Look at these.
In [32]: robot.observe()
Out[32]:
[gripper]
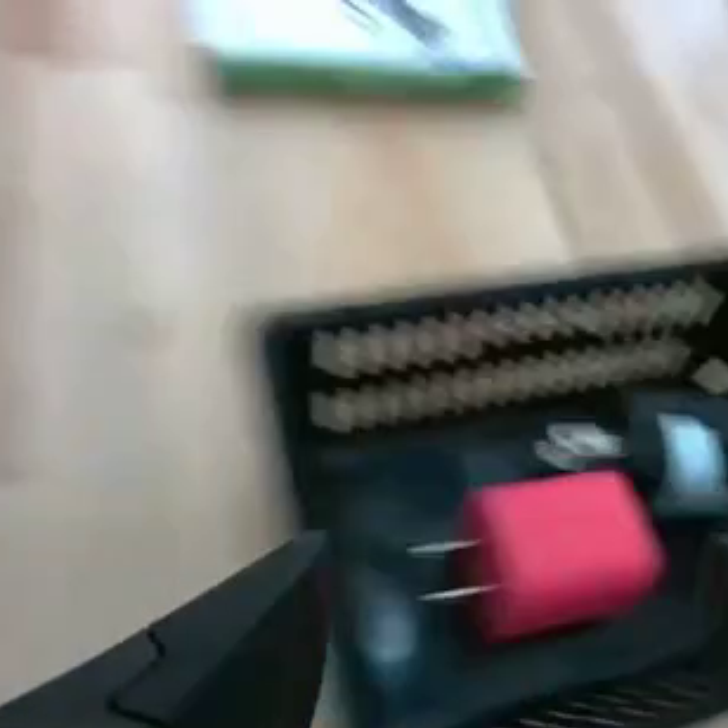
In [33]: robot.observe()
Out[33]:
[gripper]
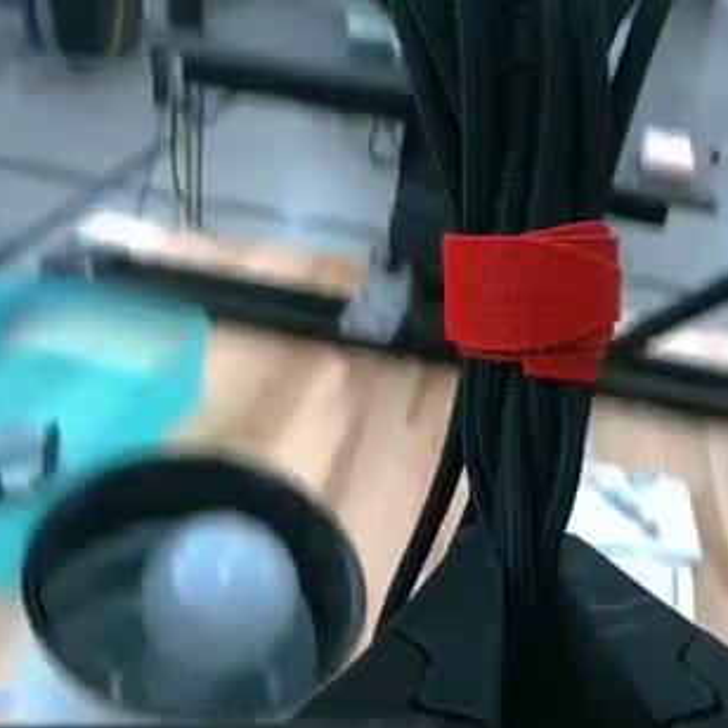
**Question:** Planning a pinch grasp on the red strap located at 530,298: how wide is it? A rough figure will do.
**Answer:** Just about 0.02 metres.

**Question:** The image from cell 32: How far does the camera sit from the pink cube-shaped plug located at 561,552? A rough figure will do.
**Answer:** Depth: 0.19 metres.

